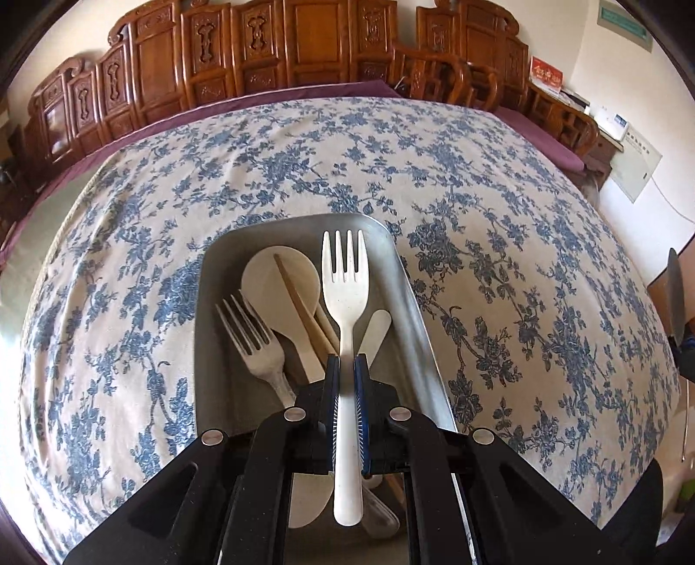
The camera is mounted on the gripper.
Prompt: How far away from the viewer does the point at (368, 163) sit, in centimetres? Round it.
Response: 31

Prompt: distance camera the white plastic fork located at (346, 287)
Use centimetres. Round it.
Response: 14

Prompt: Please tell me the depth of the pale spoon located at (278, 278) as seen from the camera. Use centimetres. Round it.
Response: 18

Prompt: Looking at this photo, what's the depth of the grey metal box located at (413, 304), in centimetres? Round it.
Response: 14

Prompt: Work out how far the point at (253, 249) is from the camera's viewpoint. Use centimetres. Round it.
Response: 18

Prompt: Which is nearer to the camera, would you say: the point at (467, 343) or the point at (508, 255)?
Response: point at (467, 343)

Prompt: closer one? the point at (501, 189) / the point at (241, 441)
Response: point at (241, 441)

